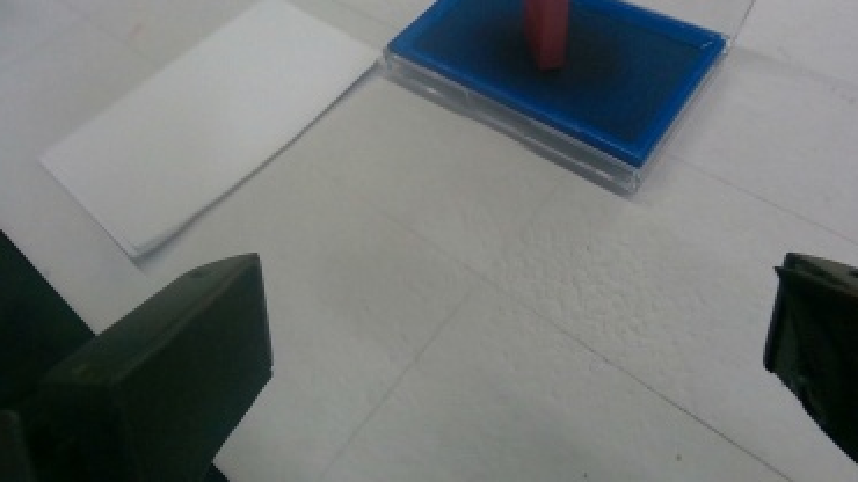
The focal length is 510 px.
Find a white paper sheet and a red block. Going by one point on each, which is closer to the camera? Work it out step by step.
White paper sheet: pixel (168, 149), depth ~ 24.3 cm
Red block: pixel (543, 31), depth ~ 20.8 cm
Compare the depths: 20.8 < 24.3
Answer: red block
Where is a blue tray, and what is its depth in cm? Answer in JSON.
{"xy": [613, 98], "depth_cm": 21.3}
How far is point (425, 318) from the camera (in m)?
0.188
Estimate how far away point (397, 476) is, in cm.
16.2
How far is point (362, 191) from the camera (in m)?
0.220
